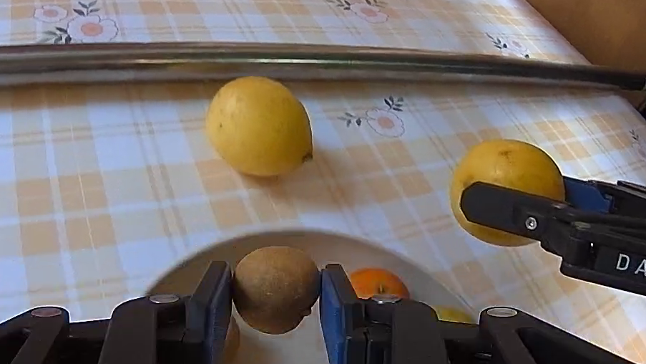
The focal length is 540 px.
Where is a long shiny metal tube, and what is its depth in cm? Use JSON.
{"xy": [21, 65], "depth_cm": 30.4}
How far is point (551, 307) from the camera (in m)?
0.307
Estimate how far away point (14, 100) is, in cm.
31.0
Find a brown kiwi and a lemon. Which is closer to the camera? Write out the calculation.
Brown kiwi: at (275, 279), depth ≈ 13.6 cm
Lemon: at (255, 124), depth ≈ 29.0 cm
Comparison: 13.6 < 29.0
Closer: brown kiwi
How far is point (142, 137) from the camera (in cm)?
32.0
